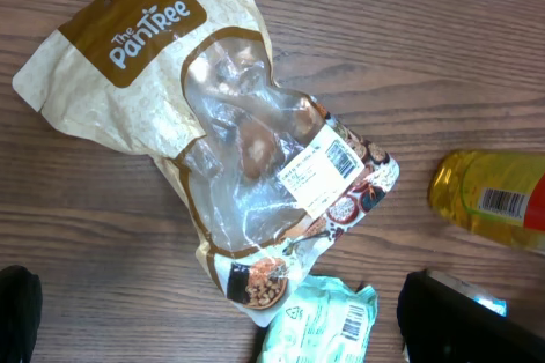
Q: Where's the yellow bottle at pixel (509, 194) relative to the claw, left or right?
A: To bring the tool in line with the yellow bottle at pixel (509, 194), nudge it right.
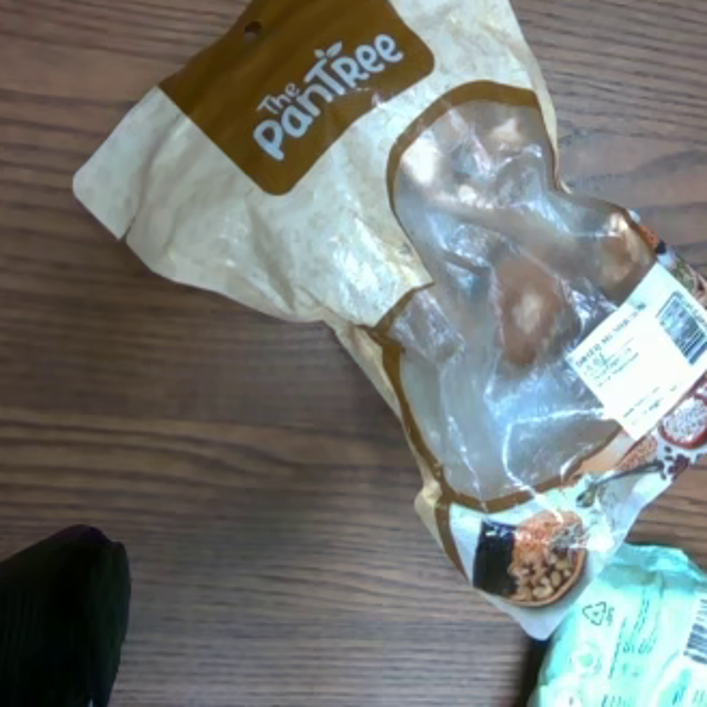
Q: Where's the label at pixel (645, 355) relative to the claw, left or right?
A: To bring the tool in line with the label at pixel (645, 355), nudge it right.
